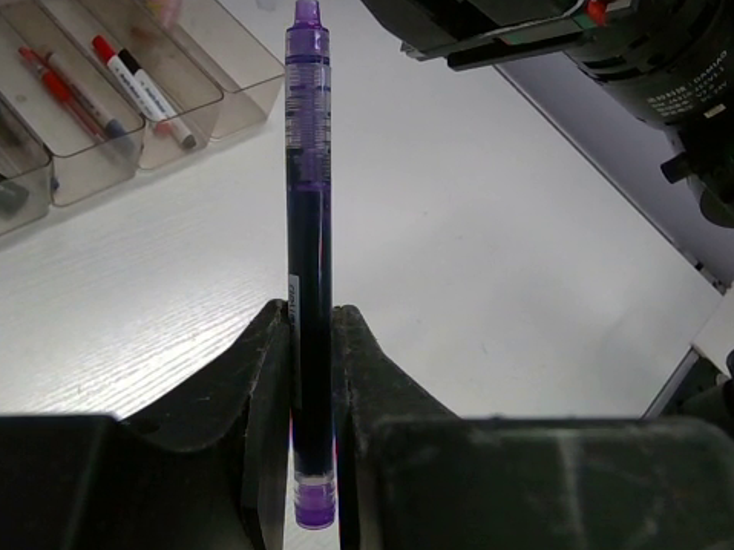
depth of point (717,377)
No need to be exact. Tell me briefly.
26 in, roughly.

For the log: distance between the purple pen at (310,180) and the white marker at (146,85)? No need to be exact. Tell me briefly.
Just about 19 in.

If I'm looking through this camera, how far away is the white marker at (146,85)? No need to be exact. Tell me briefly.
Roughly 21 in.

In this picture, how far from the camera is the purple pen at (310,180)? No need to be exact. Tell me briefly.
Depth: 5 in.

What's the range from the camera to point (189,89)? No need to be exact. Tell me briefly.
About 21 in.

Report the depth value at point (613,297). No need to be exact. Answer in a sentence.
It's roughly 26 in from the lens.

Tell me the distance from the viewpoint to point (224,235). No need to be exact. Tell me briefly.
Roughly 20 in from the viewpoint.

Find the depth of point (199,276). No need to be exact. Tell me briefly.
About 18 in from the camera.

